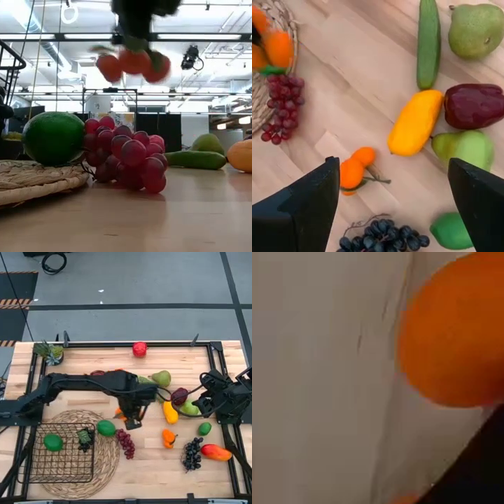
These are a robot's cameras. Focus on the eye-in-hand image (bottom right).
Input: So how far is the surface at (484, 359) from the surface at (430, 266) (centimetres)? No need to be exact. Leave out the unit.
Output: 17
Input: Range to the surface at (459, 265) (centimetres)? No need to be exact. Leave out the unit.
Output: 11
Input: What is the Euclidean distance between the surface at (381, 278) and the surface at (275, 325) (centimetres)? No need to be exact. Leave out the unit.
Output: 6
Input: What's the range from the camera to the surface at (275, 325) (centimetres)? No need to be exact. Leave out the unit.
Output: 28
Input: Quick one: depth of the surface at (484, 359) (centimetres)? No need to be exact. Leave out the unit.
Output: 10
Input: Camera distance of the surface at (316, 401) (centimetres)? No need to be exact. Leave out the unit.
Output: 29
